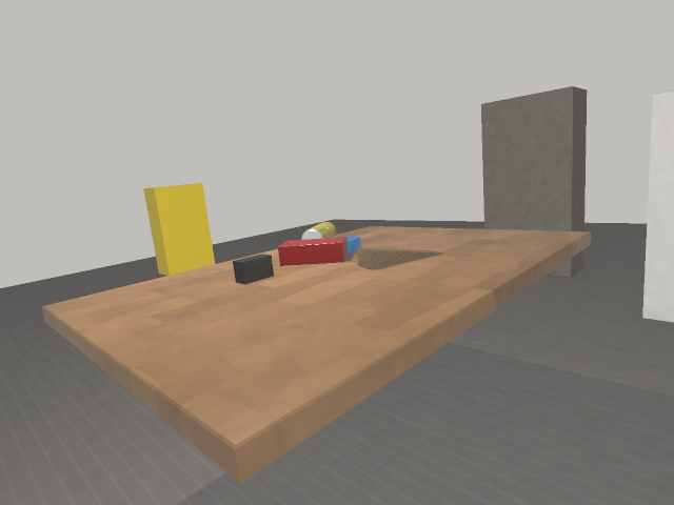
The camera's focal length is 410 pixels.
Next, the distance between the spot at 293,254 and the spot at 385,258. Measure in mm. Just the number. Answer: 198
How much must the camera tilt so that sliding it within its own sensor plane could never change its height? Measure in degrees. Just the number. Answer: 79
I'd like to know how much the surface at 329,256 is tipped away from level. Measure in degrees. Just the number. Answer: 90
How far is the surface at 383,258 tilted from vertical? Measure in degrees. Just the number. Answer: 0
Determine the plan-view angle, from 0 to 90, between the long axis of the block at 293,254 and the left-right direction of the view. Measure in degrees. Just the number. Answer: 9
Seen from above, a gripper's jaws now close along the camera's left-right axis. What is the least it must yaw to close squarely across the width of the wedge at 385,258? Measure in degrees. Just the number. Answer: 63
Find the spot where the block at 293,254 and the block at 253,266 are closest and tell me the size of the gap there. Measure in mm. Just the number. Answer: 64
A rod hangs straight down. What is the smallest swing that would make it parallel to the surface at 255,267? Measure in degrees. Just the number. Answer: 0
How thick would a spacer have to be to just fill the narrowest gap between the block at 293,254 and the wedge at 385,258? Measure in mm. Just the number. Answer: 54
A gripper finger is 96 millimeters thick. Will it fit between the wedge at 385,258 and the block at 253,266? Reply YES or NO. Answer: YES
